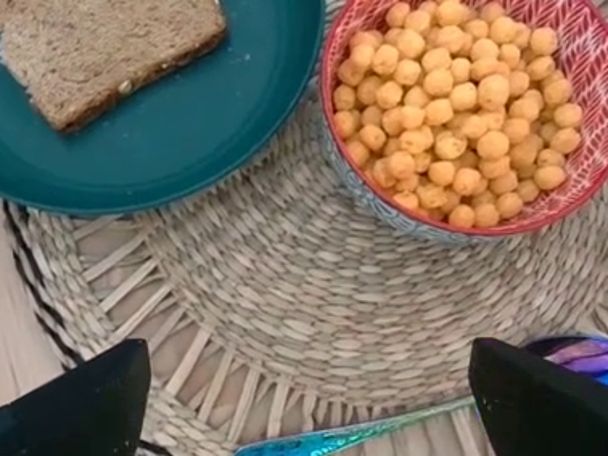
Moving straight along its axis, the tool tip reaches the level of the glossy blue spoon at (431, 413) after 9.3 centimeters.
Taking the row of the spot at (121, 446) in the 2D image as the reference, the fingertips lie above it.
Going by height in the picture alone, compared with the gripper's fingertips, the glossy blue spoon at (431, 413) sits lower.
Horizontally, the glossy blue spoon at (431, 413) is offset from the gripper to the right.
